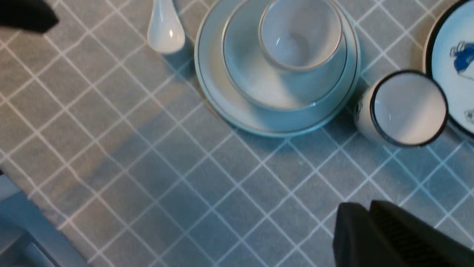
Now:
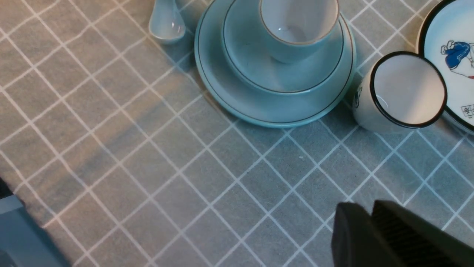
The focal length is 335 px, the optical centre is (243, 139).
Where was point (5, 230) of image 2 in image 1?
[23, 213]
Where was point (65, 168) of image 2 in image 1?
[73, 176]
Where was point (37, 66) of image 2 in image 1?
[39, 76]
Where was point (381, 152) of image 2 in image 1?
[380, 156]
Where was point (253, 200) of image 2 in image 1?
[252, 205]
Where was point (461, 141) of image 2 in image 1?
[461, 145]
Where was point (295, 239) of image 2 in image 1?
[292, 238]
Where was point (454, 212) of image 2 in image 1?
[447, 213]
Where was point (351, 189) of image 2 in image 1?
[348, 192]
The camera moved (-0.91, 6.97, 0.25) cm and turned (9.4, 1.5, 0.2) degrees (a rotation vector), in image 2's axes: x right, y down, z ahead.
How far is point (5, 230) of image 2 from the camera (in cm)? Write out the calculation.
In image 1: (23, 213)
Lens distortion: small
Corrected for the turn = (23, 213) rotated by (-9.4, -1.5, -0.2) degrees = (-2, 276)
Disparity in y = 276 − 230 = 46 px
Pixels from centre = 276 − 139 = 137 px
Depth = (focal length × move down − pixels from centre × move ahead) / disparity = (335 × 6.97 − 137 × 0.25) / 46 = (2334.95 − 34.25) / 46 = 2300.7 / 46 = 50.0 cm
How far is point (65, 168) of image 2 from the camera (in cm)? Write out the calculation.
In image 1: (73, 176)
Lens distortion: small
Corrected for the turn = (73, 176) rotated by (-9.4, -1.5, -0.2) degrees = (56, 235)
Disparity in y = 235 − 168 = 67 px
Pixels from centre = 235 − 139 = 96 px
Depth = (focal length × move down − pixels from centre × move ahead) / disparity = (335 × 6.97 − 96 × 0.25) / 67 = (2334.95 − 24) / 67 = 2310.95 / 67 = 34.5 cm
